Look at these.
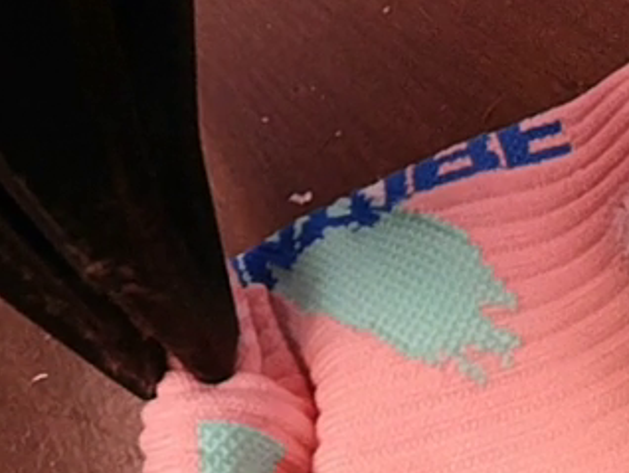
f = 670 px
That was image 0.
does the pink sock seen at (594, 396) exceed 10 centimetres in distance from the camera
no
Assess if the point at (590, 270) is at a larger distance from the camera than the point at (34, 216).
yes
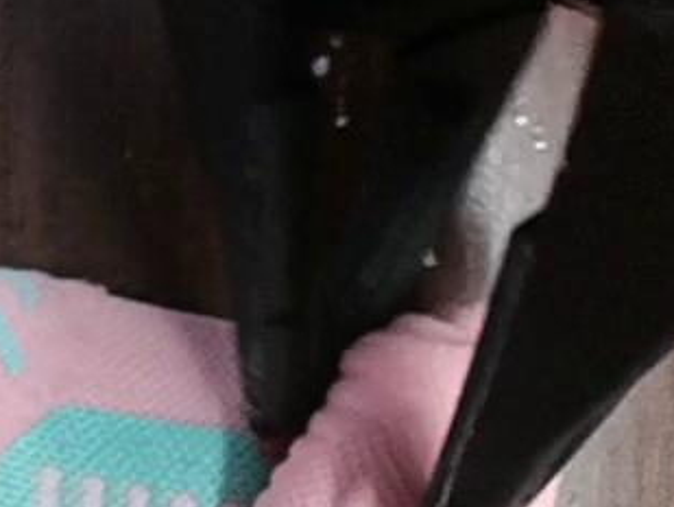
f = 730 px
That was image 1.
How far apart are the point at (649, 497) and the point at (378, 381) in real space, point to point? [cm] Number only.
7.5
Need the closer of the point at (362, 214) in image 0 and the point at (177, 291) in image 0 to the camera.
point at (177, 291) in image 0
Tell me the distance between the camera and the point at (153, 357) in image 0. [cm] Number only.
9.3
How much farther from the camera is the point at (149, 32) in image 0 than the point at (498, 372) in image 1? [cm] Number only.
2.0
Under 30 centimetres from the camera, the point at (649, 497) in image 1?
yes
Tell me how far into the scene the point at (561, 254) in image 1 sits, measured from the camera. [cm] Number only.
5.8
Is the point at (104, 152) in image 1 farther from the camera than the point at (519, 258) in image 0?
yes
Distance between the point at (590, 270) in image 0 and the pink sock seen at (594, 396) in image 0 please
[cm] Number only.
1.8
